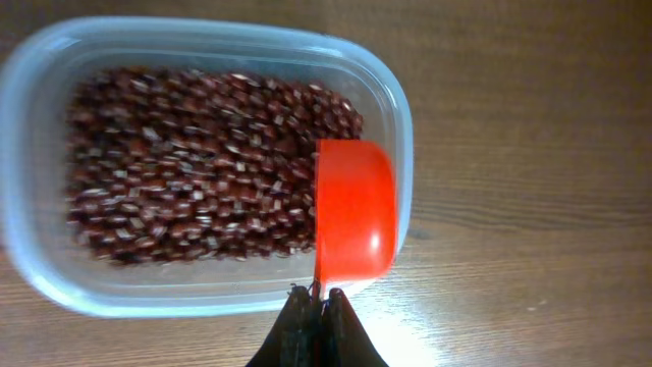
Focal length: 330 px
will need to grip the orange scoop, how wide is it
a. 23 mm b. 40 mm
a
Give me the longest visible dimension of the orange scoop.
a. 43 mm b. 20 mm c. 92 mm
a
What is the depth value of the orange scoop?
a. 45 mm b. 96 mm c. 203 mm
b
